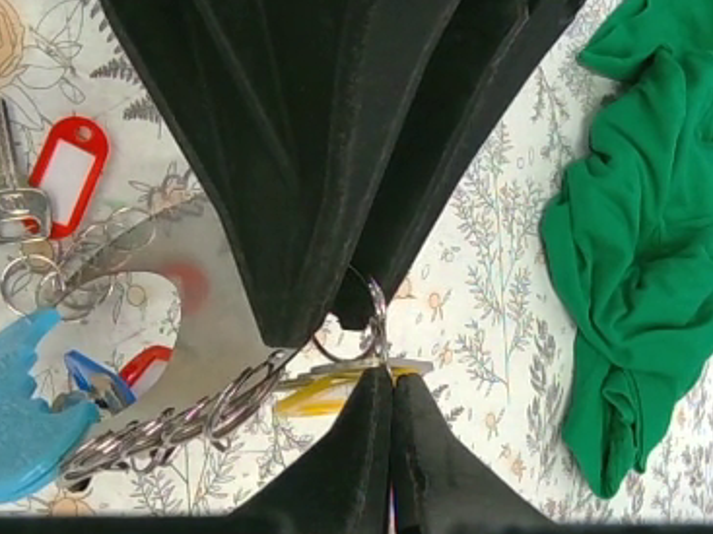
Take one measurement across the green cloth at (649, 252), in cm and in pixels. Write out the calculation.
Physical size ≈ 29.1 cm
Opposite edges: (622, 4), (668, 427)
Size in the image = √((668 - 622)² + (427 - 4)²) = 425 px
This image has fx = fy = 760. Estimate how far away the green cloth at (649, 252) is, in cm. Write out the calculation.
Depth = focal length · physical size / size in the image = 760 · 29.1 / 425 = 52.0 cm
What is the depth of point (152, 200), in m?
0.309
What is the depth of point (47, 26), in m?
0.279
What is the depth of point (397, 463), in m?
0.100
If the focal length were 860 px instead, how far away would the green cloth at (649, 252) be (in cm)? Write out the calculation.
Depth = focal length · physical size / size in the image = 860 · 29.1 / 425 = 58.9 cm
